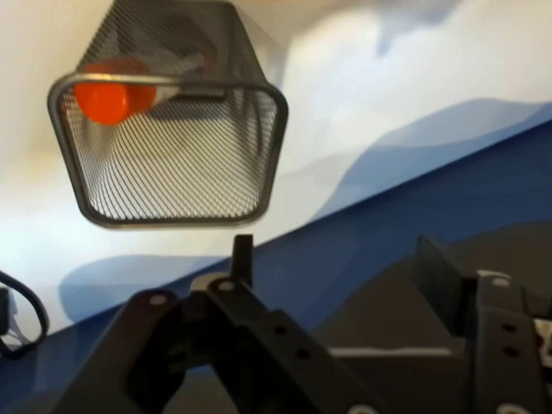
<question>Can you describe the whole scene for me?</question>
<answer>A dark metal mesh container sits on a white surface, with an item that has a bright orange end inside it. The dark jaws of a gripper reach in from the bottom, spread apart over a blue area beside the white surface. Soft shadows fall across the white surface, and a bit of black cable shows at the left edge.</answer>
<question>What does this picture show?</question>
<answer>It shows a gripper's view of a mesh container holding something with an orange end, on a white surface next to a blue area.</answer>
<question>Which lies at the greater depth: pixel x=356, y=62 or the basket seen at x=175, y=221? Reply in plain English.</question>
<answer>Of the pair pixel x=356, y=62 and the basket seen at x=175, y=221, the one farther out is pixel x=356, y=62.</answer>
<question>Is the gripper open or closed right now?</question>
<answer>It's open.</answer>
<question>From where this photo was taken, how far away is pixel x=501, y=97, in centimetres? Reply in plain English.</question>
<answer>Relative to the camera, pixel x=501, y=97 sits at a depth of 38.6 centimetres.</answer>
